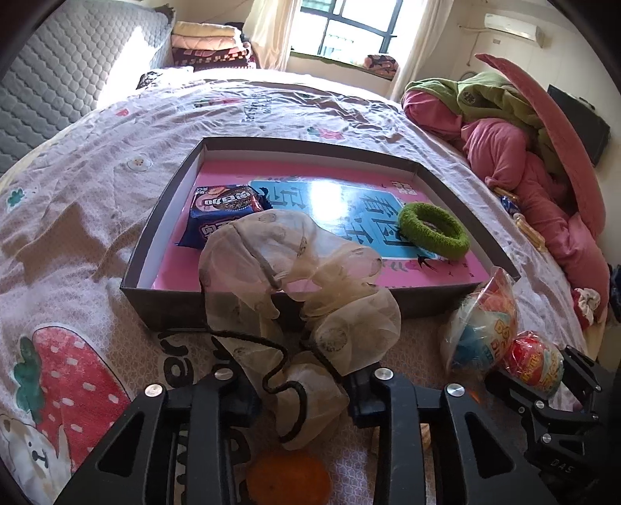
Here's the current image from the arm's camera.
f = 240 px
Find which of the box seen at (155, 241) and the sheer beige scrunchie seen at (287, 272) lies farther from the camera.
a. the box b. the sheer beige scrunchie
Answer: a. the box
please estimate depth for the surface at (422, 357)
a. 56.3 centimeters b. 115.3 centimeters c. 13.4 centimeters d. 27.5 centimeters
Answer: c. 13.4 centimeters
Between the sheer beige scrunchie seen at (287, 272) and the surface at (422, 357), how far is it?
a. 10.9 centimeters b. 16.9 centimeters c. 7.0 centimeters d. 26.3 centimeters
Answer: a. 10.9 centimeters
How far from the camera would you say the surface at (285, 253) is?
a. 6.5 centimeters b. 9.5 centimeters
Answer: b. 9.5 centimeters
Given the surface at (455, 114) and the surface at (106, 286), return the one closer to the camera.
a. the surface at (455, 114) b. the surface at (106, 286)
Answer: b. the surface at (106, 286)
What is the direct line distance between the box seen at (155, 241) and the surface at (420, 431)?
a. 16.9 centimeters b. 87.2 centimeters c. 50.5 centimeters d. 29.2 centimeters
Answer: a. 16.9 centimeters
From the camera, how far is the surface at (226, 72)?
a. 85.8 centimeters b. 183.6 centimeters c. 393.0 centimeters
Answer: a. 85.8 centimeters
Estimate the distance from the camera to the surface at (170, 297).
a. 37.5 centimeters b. 19.2 centimeters c. 9.8 centimeters
Answer: c. 9.8 centimeters
